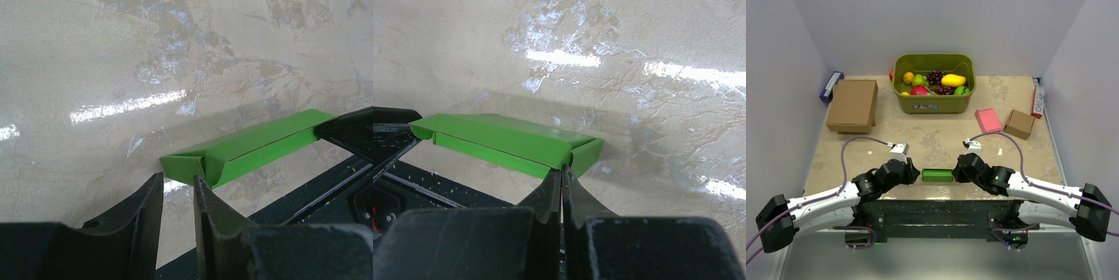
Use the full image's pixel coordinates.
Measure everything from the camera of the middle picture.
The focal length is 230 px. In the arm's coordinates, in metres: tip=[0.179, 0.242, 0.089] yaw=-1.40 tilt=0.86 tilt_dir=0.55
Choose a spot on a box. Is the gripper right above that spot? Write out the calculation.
Box: at (501, 143)
Going straight down, the gripper lands at: (582, 161)
Gap right in the picture: about -0.039 m
Gap up in the picture: about 0.018 m
Picture right, in the arm's axes = (cos(yaw), sin(yaw)) = (cos(-1.40), sin(-1.40)) = (0.170, -0.985)
Picture up, in the arm's axes = (-sin(yaw), cos(yaw)) = (0.985, 0.170)
Move = gap right * picture right + gap up * picture up = -0.039 * (0.170, -0.985) + 0.018 * (0.985, 0.170) = (0.011, 0.041) m
New position = tip + move = (0.179, 0.242) + (0.011, 0.041) = (0.190, 0.283) m
Length of the move = sqrt(0.011^2 + 0.041^2) = 0.042 m
Lined up (within 0.02 m)? 0.042 >= 0.02, so no
